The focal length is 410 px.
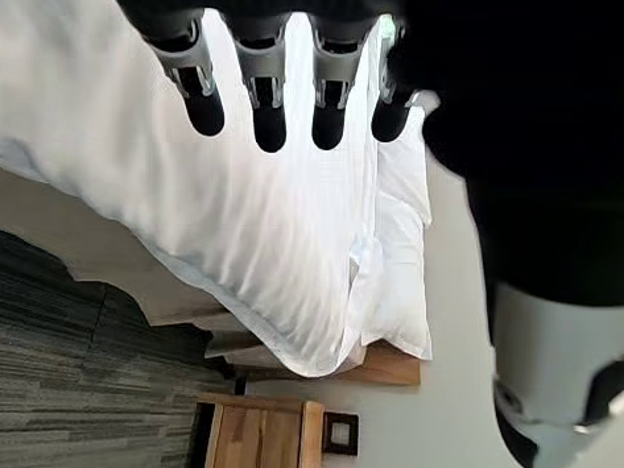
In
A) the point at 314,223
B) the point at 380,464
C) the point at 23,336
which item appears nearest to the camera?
the point at 314,223

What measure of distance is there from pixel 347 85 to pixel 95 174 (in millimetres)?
231

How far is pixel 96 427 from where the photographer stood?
0.96m

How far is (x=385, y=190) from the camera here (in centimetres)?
141.5

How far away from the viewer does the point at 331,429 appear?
1.47 metres

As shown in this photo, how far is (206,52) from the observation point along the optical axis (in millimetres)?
130

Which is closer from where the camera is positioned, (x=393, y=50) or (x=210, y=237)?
(x=393, y=50)

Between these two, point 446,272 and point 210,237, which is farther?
point 446,272

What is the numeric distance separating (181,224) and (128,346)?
2.612ft

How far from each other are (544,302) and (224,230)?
1.243ft

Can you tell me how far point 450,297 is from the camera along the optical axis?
1.55 metres

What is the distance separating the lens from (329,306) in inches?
31.29

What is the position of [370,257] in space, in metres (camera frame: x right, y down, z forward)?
(0.145, 0.059, 1.024)

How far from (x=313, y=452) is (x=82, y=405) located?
0.72 metres

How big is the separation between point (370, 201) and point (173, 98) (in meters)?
0.98

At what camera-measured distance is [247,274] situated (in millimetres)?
529

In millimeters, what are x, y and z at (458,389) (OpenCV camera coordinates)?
(510, 542, 1431)

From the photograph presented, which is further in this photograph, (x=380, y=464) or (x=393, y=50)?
(x=380, y=464)

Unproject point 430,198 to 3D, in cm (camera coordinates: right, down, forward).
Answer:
(49.4, -14.9, 169.7)

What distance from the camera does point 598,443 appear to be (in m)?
1.28

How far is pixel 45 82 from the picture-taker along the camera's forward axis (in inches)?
9.65

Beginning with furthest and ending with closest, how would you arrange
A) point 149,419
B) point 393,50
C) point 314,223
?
point 149,419, point 314,223, point 393,50

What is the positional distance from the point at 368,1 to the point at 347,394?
1.57 metres
